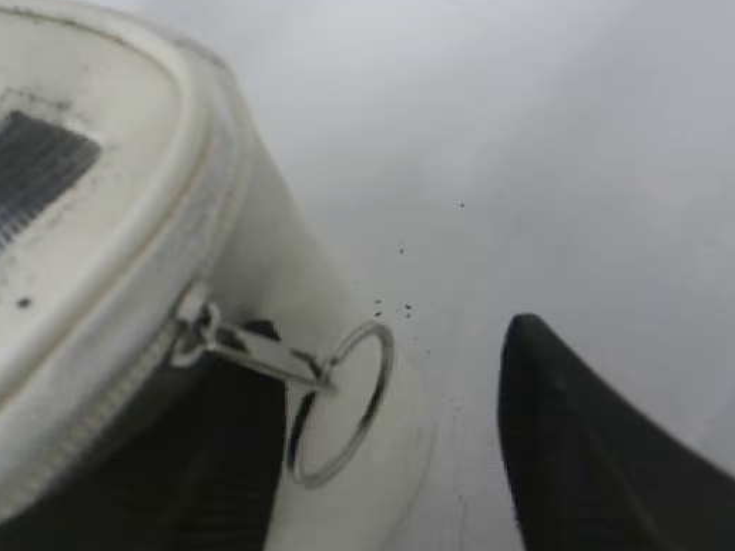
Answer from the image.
Input: For the spot at (144, 198) and the spot at (692, 167), which is farther from the camera? Format: JSON
Output: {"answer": "spot at (692, 167)"}
Input: Distance of the zipper track at (103, 403) from the lens (cm)? Format: JSON
Output: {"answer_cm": 8.4}
Input: Under 7 cm from the camera, the spot at (103, 69)? Format: JSON
Output: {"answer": false}
Input: For this photo, is the spot at (418, 298) or the spot at (24, 386) closer to the camera? Format: JSON
Output: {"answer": "spot at (24, 386)"}
Input: How far is the spot at (559, 376) from where the picture was taken (cm)? Format: JSON
Output: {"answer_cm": 9.5}
